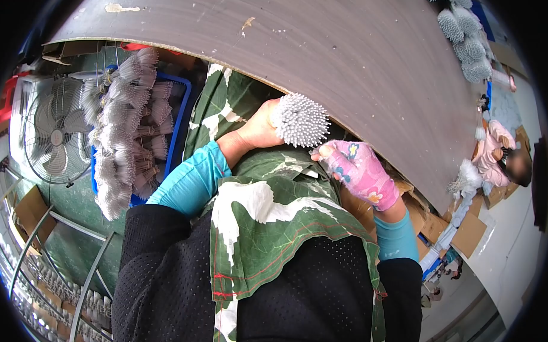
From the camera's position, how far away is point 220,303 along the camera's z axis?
11.5cm

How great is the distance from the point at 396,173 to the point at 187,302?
0.602 meters

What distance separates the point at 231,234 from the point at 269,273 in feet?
0.165

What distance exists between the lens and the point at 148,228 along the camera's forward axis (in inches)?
7.42

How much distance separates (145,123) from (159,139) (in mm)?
93

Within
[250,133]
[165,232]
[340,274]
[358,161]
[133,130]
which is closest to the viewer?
[340,274]

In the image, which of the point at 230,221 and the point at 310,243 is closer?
the point at 230,221

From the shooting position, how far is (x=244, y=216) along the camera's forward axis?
0.174 m

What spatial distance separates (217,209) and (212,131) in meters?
0.182

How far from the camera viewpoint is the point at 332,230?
0.143 m

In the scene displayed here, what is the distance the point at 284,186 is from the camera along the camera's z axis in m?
0.250

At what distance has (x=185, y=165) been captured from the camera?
0.897ft

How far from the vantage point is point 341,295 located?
0.148 meters

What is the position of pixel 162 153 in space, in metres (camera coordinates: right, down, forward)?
(-0.432, -0.074, 0.616)

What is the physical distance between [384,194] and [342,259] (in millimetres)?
105

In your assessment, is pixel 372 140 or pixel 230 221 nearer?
pixel 230 221

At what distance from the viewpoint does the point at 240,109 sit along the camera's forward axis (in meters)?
0.320

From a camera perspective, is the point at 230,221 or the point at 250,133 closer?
the point at 230,221

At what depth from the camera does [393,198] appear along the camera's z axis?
211 mm

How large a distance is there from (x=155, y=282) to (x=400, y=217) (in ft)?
1.058

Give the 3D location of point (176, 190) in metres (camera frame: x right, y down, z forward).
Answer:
(-0.150, 0.029, 0.254)

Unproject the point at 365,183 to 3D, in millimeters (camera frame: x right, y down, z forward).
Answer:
(120, 15, 218)

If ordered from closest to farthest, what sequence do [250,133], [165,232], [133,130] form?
[165,232]
[250,133]
[133,130]
